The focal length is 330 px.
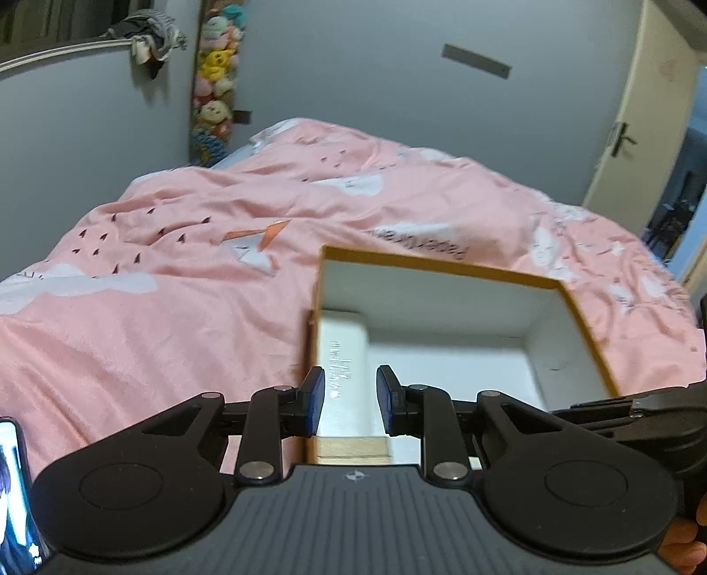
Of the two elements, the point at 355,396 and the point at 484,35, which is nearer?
the point at 355,396

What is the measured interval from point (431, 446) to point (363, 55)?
202.7 cm

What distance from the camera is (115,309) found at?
0.212 m

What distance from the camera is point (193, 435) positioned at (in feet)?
0.233

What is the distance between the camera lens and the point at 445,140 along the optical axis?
1.802 meters

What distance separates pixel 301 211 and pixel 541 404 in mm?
433

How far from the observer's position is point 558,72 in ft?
4.554

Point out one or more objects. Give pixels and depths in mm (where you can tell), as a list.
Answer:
- door [640,110]
- phone screen [13,486]
- small gold-brown box [353,450]
- long white carton [342,354]: 333 mm
- pink bedspread [176,309]: 271 mm

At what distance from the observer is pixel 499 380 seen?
1.227ft

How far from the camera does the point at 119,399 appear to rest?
0.172 metres

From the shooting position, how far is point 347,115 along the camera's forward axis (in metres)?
1.766

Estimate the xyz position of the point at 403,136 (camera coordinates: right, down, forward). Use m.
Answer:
(0.294, -0.967, 1.819)

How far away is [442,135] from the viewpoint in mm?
1787

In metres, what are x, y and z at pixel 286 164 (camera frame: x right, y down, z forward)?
(-0.141, -0.269, 0.631)

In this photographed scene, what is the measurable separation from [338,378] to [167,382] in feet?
0.523

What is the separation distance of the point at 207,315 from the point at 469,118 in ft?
6.425

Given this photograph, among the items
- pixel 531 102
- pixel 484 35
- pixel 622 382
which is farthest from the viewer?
pixel 531 102

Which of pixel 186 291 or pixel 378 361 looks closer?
pixel 186 291
